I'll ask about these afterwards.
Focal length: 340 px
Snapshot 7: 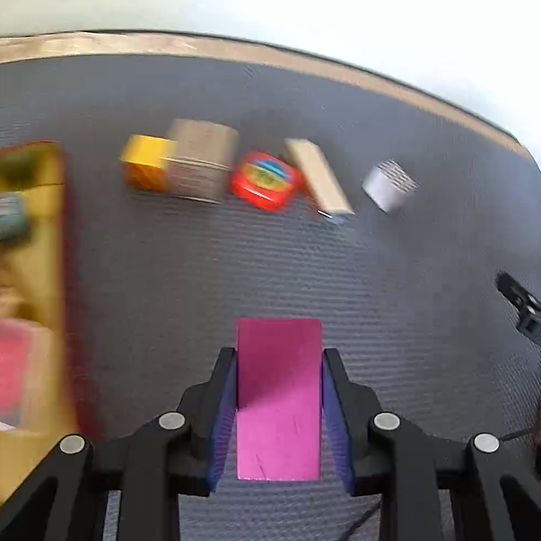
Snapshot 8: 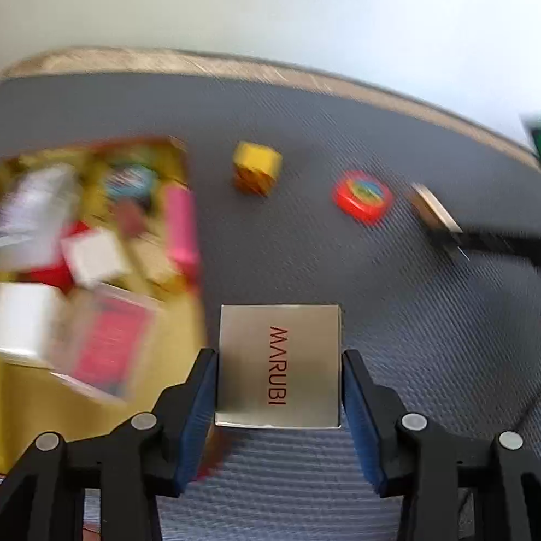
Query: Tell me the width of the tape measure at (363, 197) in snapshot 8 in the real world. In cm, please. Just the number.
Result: 5.3
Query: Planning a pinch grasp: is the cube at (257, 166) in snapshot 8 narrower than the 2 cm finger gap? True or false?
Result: False
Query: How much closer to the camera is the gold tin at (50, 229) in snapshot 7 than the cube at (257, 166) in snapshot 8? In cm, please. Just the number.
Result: 6.8
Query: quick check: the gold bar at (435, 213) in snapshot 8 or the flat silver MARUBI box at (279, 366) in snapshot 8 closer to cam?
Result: flat silver MARUBI box
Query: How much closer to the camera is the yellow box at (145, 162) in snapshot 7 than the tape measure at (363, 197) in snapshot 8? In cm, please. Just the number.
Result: 7.1
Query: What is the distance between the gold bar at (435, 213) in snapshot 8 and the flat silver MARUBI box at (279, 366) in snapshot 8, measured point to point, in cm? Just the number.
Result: 24.3
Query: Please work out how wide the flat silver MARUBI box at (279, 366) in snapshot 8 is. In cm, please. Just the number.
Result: 4.2
